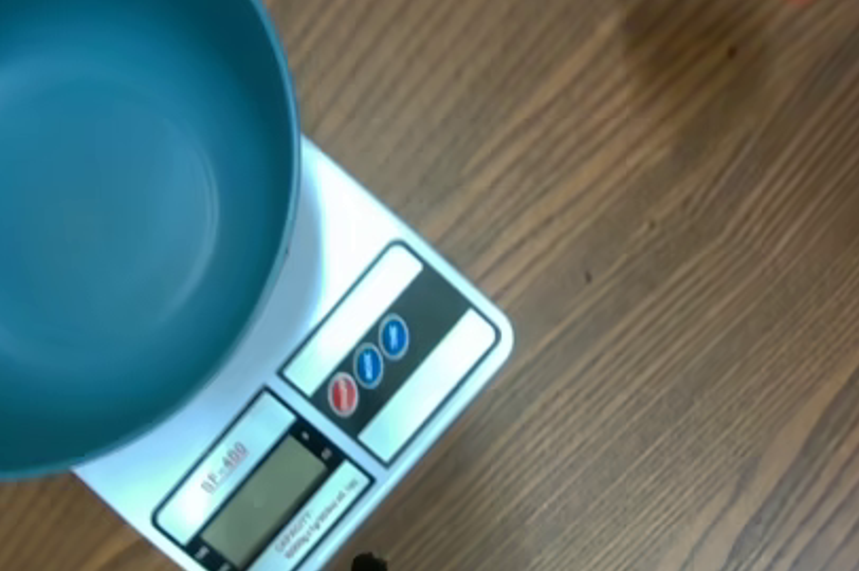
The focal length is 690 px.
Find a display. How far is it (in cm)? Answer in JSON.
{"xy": [273, 491], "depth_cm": 26.1}
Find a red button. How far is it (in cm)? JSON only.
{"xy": [343, 396], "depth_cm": 26.0}
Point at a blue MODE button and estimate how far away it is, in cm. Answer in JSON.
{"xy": [394, 328], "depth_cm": 25.9}
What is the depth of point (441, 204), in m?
0.28
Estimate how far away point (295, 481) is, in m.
0.26
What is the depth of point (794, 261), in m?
0.27
